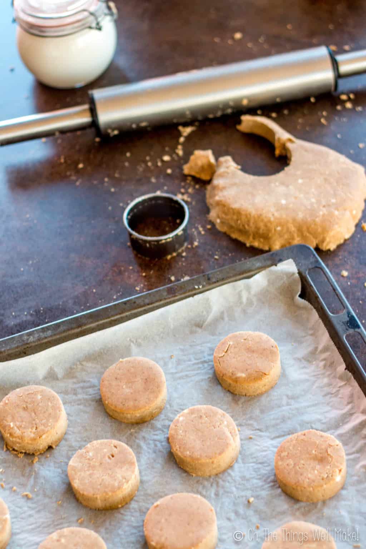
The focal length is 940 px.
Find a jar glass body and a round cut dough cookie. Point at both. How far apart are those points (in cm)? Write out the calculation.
Jar glass body: pixel (69, 54), depth ≈ 89.2 cm
Round cut dough cookie: pixel (310, 466), depth ≈ 60.8 cm
Gap across the image ≈ 38.2 cm
Depth gap = 89.2 − 60.8 = 28.4 cm
Distance = √(gap across the image² + depth gap²) = √(38.2² + 28.4²) = 47.6 cm
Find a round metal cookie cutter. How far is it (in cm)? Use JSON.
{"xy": [157, 211], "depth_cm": 78.8}
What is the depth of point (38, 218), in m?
0.81
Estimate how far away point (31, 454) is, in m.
0.63
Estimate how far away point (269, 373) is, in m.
0.65
